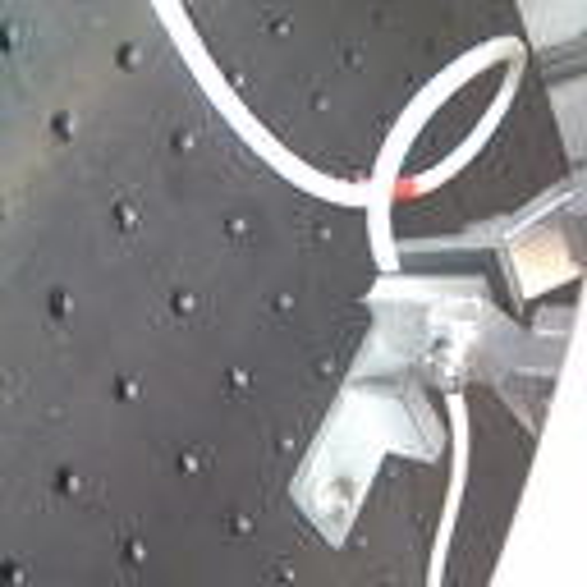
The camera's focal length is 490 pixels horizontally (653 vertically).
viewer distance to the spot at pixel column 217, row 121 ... 14.6 cm
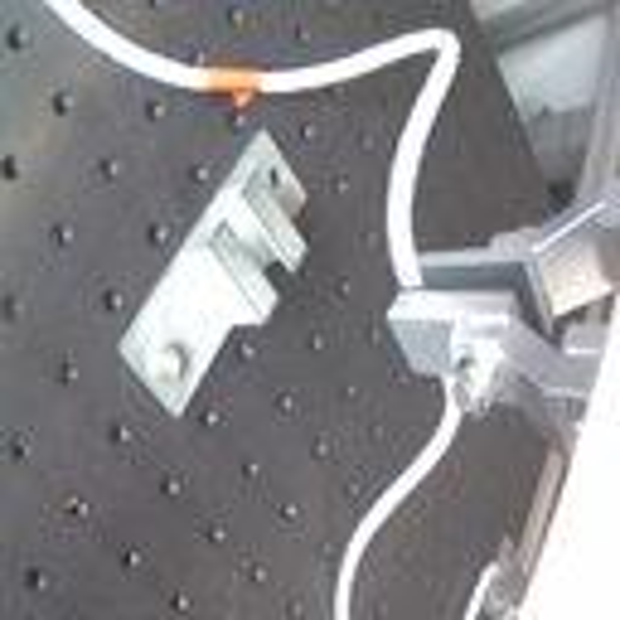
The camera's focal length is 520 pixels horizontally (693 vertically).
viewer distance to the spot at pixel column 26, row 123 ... 15.5 cm
